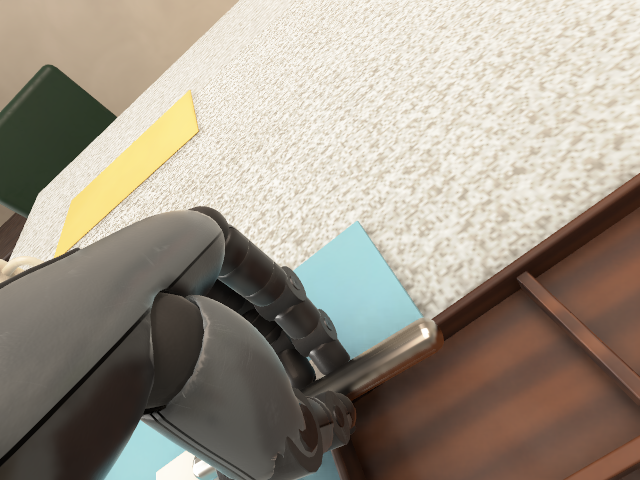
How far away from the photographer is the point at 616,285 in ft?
0.556

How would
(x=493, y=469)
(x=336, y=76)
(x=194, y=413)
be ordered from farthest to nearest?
(x=336, y=76)
(x=493, y=469)
(x=194, y=413)

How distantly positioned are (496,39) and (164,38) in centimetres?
232.1

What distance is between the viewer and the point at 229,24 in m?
0.839

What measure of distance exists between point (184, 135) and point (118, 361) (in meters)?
0.596

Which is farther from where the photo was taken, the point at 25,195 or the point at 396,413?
the point at 25,195

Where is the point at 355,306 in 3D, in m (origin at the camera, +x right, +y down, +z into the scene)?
(0.022, 0.041, 0.245)

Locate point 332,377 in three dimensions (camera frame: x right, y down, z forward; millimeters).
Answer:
(5, 59, 168)

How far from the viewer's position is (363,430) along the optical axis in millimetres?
198

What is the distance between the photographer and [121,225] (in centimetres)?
56.1

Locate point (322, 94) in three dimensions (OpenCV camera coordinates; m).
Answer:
(0.003, -0.158, 0.428)

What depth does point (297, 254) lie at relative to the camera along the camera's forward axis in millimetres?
308

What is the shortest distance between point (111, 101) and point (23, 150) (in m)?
1.086

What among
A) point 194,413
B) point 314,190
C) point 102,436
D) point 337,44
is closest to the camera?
point 102,436

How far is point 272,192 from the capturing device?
378mm

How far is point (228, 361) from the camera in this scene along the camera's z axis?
0.279 ft

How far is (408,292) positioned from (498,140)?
0.384 ft

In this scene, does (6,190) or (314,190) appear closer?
(314,190)

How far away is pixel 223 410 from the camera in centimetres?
8.5

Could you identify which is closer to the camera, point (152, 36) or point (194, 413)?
point (194, 413)

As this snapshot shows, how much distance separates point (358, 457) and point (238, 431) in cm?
12.7

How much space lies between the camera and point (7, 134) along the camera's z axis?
4.272 feet

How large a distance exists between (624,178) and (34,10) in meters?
2.581
